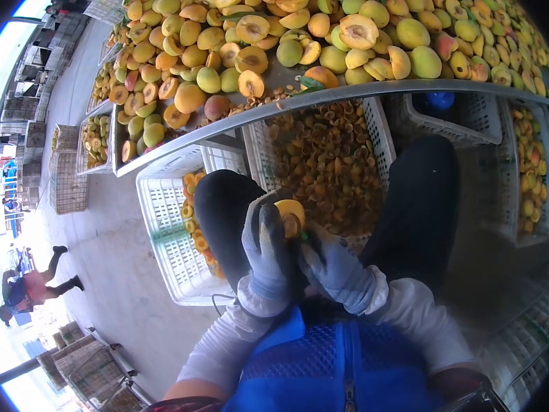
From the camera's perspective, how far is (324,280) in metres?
0.24

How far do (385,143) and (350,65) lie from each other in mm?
234

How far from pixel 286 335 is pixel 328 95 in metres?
0.37

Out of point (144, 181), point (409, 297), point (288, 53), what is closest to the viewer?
point (409, 297)

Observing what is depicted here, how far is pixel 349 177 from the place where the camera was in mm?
621

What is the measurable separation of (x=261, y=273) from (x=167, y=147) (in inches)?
13.48

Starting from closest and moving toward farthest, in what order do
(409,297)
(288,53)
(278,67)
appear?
(409,297), (288,53), (278,67)

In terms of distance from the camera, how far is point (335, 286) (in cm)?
23.8

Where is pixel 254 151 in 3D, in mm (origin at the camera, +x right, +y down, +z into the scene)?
(-52, -146, 549)

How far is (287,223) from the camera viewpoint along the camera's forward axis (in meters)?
0.25

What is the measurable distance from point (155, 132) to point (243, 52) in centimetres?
27.0

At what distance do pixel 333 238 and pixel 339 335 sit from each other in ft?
0.40

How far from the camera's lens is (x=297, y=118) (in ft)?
2.15

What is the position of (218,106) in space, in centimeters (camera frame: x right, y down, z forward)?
(-11.3, -20.5, 38.7)

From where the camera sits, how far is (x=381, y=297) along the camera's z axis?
0.758ft

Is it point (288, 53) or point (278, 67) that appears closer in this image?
point (288, 53)

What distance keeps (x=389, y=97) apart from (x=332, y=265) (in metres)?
0.69

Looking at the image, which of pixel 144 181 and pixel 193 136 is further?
pixel 144 181

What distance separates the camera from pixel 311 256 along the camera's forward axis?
24.3 cm

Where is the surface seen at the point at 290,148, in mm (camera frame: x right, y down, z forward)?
(53, -190, 683)

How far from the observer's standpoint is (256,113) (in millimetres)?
342

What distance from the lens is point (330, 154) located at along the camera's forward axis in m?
0.64
